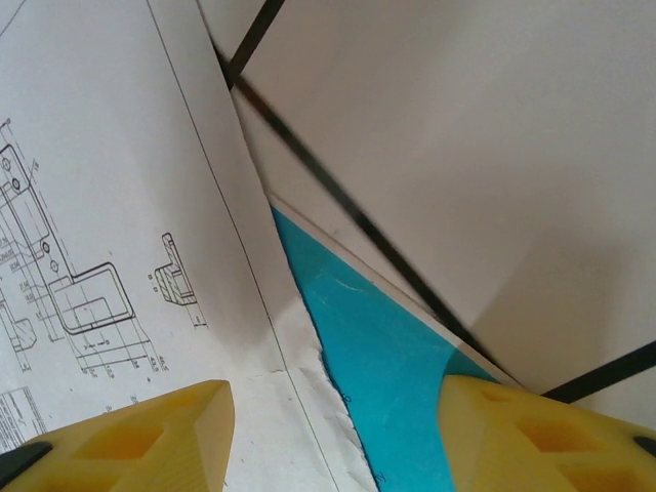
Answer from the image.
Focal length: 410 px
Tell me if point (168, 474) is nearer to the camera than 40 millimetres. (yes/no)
no
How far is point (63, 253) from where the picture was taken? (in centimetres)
~14.8 centimetres
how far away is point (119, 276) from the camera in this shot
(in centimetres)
~13.7 centimetres
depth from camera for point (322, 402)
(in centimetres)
~10.8 centimetres
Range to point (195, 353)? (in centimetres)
~12.9 centimetres
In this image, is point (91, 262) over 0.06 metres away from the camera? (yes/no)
yes
